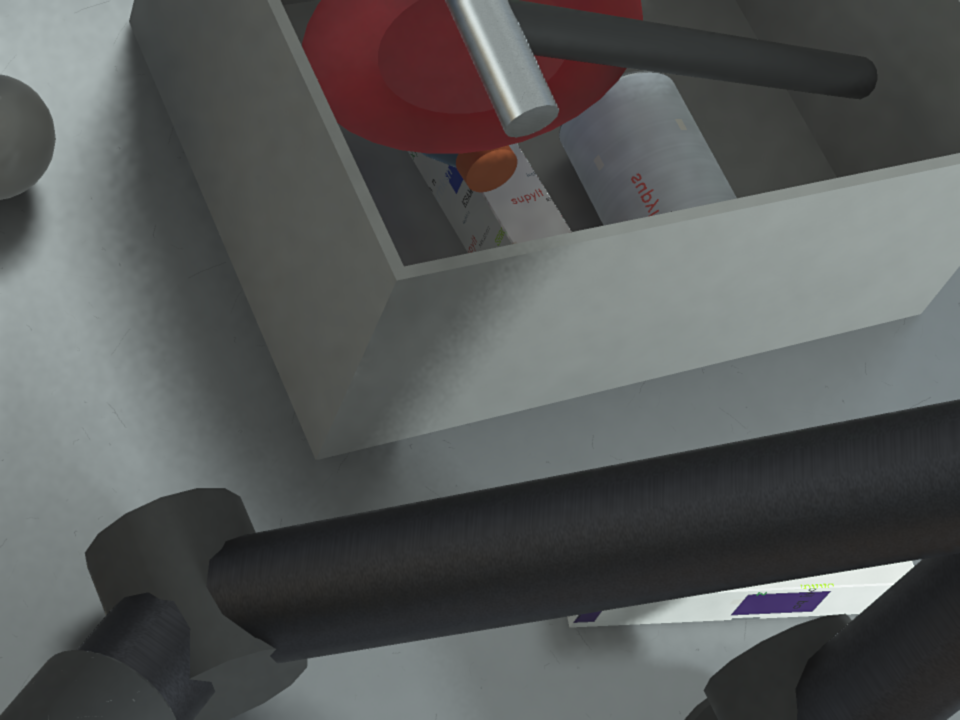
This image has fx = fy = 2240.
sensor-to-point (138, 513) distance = 1.03 meters
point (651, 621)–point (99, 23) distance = 0.47 meters
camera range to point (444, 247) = 1.27 meters
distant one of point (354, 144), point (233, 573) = Point (354, 144)
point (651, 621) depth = 1.17 meters
